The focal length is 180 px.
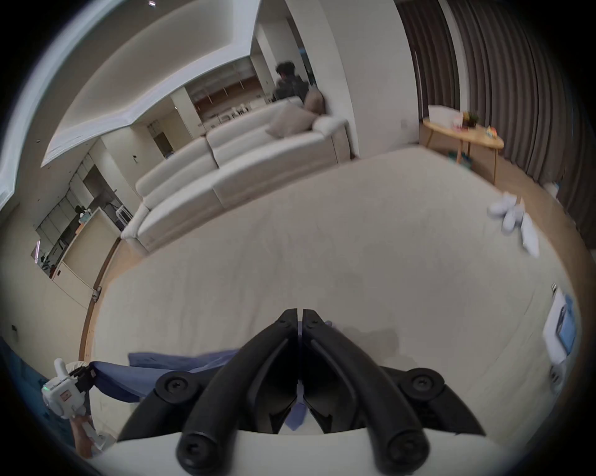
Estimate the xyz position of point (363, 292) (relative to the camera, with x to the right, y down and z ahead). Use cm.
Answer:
(12.3, 10.1, 30.4)

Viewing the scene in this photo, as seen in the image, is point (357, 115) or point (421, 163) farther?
point (357, 115)

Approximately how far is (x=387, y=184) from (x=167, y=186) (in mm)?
2277

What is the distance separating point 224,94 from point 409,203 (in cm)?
554.6

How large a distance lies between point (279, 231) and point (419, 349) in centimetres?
43.2

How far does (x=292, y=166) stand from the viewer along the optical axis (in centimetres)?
146.6

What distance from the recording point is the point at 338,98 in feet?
3.863

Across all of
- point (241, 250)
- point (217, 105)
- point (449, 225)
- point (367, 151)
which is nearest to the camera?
point (449, 225)

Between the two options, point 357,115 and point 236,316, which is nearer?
point 236,316

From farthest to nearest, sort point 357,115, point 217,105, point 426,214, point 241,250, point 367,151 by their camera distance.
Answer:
point 217,105 > point 367,151 > point 357,115 > point 241,250 > point 426,214

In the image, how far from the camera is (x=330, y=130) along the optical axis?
1.316 m

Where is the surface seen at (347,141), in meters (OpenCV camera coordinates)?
(0.443, -0.872, 1.398)

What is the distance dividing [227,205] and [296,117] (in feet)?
3.637

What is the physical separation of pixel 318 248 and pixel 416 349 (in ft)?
0.964

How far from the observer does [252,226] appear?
0.553 metres

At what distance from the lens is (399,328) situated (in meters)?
0.237

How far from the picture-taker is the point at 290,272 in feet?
1.272

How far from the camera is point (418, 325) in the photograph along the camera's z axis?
0.228 meters

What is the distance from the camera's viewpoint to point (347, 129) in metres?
1.341

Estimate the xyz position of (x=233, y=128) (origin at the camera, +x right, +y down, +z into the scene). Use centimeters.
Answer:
(-70.5, -119.8, 160.9)

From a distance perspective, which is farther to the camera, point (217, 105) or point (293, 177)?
point (217, 105)

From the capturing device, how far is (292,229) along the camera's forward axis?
48.3 centimetres

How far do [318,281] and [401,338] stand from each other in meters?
0.194
